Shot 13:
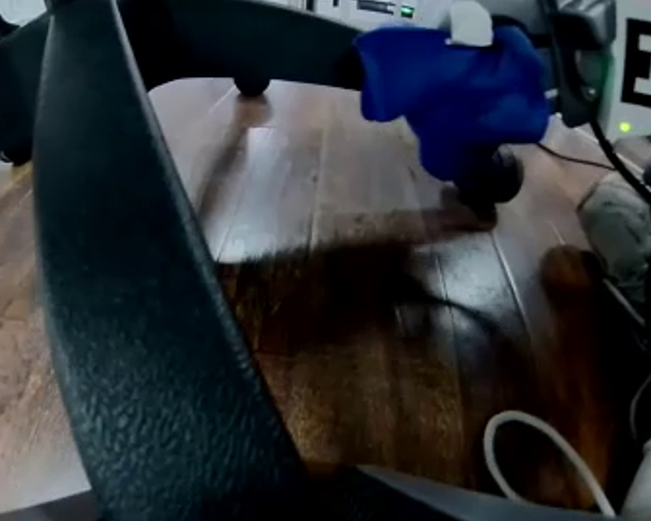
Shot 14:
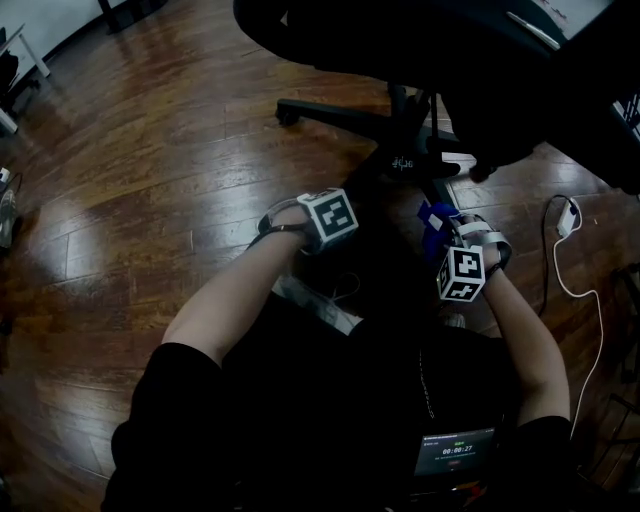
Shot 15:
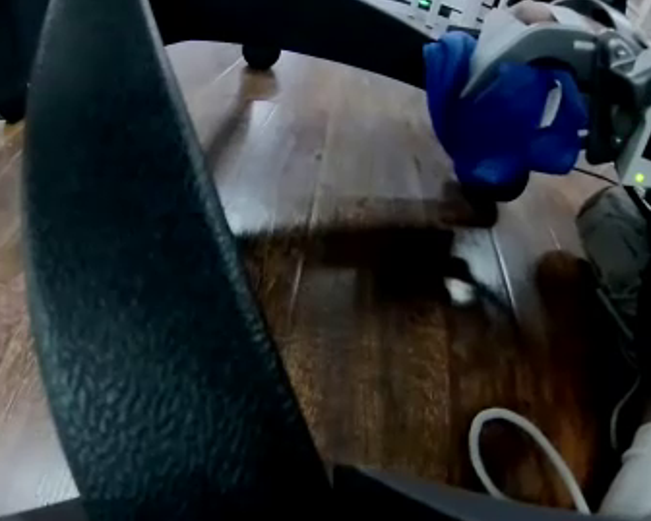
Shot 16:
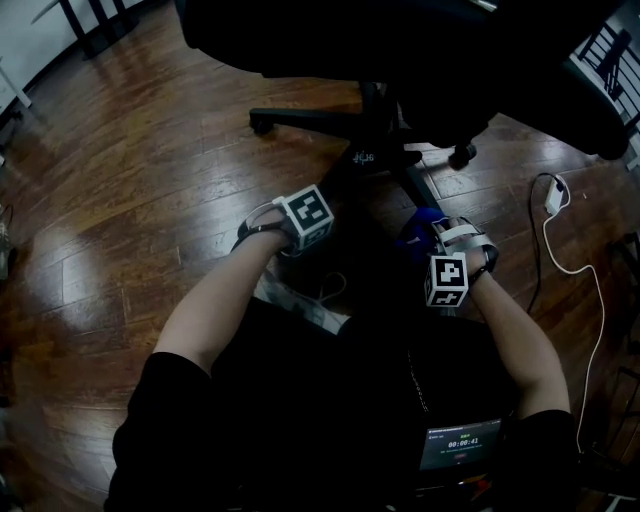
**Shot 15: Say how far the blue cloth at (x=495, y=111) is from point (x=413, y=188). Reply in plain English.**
It's about 111 millimeters.

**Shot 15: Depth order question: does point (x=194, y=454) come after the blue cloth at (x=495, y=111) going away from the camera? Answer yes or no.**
No.

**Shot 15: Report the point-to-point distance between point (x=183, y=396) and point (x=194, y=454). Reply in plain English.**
roughly 17 millimeters

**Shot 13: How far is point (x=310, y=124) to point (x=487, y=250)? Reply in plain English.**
About 253 millimeters, straight-line.

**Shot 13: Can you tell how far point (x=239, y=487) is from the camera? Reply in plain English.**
I'd say 60 millimeters.

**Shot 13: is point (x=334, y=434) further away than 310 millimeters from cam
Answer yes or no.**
No.

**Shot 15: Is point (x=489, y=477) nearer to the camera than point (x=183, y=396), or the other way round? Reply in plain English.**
Point (x=183, y=396).

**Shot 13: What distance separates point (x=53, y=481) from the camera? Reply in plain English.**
I'd say 85 millimeters.

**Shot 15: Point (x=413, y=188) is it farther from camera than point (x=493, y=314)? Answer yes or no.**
Yes.

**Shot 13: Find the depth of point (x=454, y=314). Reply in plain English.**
Point (x=454, y=314) sits about 196 millimeters away.

